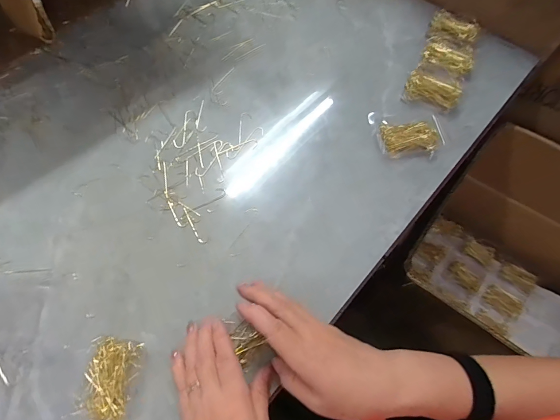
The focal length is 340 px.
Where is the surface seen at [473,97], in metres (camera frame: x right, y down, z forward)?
(0.269, -0.156, 0.481)

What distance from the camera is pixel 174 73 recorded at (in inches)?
20.08

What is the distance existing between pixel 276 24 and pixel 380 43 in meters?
0.174

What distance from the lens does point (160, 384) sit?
0.335 m

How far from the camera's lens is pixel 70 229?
0.405m

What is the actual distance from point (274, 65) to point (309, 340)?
409mm

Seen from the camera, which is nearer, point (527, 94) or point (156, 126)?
point (156, 126)

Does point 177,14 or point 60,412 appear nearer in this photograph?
point 60,412

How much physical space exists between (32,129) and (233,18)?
35.2 cm

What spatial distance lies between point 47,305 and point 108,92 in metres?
0.302

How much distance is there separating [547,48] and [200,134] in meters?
0.565

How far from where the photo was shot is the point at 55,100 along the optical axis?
1.592 feet

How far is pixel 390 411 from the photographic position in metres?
0.285

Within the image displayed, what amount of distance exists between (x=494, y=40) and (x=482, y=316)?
52.8cm

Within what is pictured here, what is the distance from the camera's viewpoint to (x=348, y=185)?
0.429 metres

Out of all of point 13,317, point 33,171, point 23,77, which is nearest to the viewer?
point 13,317

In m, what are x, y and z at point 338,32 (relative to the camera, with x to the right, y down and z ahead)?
(0.094, -0.286, 0.553)

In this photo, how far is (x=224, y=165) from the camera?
0.441 m

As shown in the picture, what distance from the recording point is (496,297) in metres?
0.750

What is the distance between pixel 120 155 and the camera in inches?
17.66

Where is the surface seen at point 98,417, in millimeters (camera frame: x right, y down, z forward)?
(-167, 191, 310)

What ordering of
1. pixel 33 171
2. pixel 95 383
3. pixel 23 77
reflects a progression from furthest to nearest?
1. pixel 23 77
2. pixel 33 171
3. pixel 95 383

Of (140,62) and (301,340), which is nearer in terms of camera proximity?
(301,340)
